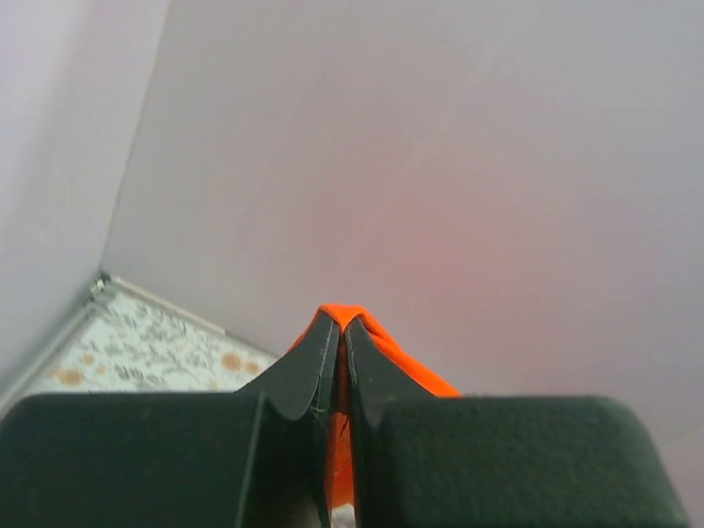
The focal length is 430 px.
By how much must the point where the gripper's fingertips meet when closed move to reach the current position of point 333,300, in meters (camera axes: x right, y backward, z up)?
(-0.016, -0.645, -0.042)

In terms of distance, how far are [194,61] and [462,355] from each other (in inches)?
26.65

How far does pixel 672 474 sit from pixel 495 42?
3.054 feet

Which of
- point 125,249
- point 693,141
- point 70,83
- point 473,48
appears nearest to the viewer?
point 70,83

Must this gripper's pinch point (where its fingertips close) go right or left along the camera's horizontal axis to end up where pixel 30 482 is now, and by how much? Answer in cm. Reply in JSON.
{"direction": "left", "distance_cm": 2.0}

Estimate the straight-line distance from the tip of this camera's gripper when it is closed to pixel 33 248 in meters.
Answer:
0.499

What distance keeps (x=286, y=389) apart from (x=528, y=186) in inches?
25.48

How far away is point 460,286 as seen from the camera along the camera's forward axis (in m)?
0.750

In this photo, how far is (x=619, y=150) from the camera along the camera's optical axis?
0.600 m

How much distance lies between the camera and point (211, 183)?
68.4 centimetres

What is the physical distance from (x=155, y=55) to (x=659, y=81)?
26.20 inches

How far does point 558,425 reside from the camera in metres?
0.032

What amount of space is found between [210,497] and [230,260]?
76.0cm

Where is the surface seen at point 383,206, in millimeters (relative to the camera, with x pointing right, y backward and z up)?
(63, -680, 97)

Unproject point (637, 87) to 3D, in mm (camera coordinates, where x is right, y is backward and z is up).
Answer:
(384, -556, 236)

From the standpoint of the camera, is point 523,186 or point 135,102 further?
point 523,186

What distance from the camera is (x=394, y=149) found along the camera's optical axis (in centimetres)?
62.8

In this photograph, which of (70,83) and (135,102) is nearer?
(70,83)

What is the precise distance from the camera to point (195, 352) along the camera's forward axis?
0.776 m

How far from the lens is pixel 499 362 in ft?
2.746

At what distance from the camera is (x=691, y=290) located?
0.711 m

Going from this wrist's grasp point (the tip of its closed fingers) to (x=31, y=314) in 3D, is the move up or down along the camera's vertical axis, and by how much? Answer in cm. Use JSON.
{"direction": "down", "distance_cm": 4.4}

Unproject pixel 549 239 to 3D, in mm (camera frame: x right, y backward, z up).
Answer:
(328, -684, 46)

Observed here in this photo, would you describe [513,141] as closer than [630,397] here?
Yes

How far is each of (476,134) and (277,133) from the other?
286mm

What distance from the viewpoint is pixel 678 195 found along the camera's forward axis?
2.056 ft

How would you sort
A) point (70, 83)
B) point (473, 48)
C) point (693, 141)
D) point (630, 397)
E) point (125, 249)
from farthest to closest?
point (630, 397)
point (125, 249)
point (693, 141)
point (473, 48)
point (70, 83)
